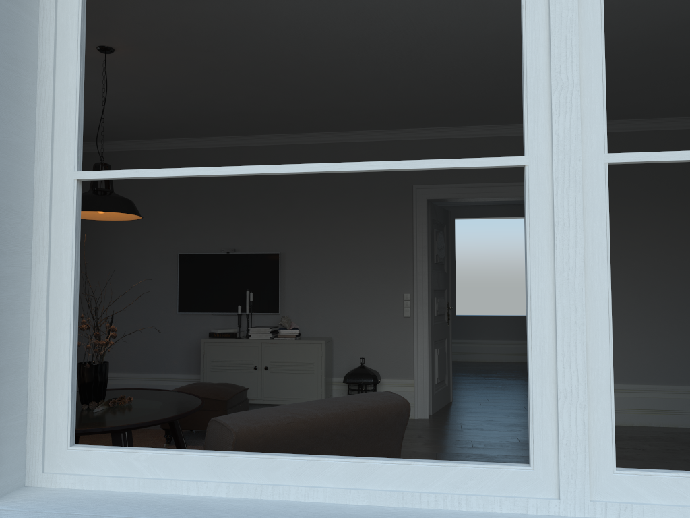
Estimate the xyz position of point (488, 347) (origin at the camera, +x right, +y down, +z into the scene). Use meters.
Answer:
(2.42, 1.54, 10.04)

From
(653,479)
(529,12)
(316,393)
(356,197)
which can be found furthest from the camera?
(356,197)

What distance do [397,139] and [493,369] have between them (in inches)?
184

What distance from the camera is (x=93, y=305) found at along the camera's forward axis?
620 cm

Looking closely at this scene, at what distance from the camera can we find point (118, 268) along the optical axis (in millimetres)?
6182

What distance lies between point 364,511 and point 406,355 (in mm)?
4576

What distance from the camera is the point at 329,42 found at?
372 centimetres

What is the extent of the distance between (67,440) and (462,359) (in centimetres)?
927

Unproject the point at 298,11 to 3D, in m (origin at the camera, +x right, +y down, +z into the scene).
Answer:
(-0.26, -1.35, 3.30)

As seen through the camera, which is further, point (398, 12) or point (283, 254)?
point (283, 254)

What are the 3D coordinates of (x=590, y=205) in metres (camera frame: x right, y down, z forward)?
(0.48, -0.10, 1.16)

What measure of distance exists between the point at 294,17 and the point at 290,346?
2.91m

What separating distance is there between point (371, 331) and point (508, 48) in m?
2.92

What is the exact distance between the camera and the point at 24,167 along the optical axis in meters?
1.31

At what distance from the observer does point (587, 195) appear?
116 centimetres

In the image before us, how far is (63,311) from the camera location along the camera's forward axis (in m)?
1.32

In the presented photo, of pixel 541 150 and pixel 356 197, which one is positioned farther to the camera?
pixel 356 197

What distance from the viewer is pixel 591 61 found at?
3.86ft

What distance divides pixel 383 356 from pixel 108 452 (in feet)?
14.9

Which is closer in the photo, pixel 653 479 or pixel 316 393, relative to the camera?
pixel 653 479

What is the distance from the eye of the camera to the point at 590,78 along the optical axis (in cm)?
117

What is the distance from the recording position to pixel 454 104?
4956 millimetres

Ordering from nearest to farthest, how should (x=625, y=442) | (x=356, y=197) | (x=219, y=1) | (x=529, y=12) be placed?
(x=529, y=12) → (x=219, y=1) → (x=625, y=442) → (x=356, y=197)
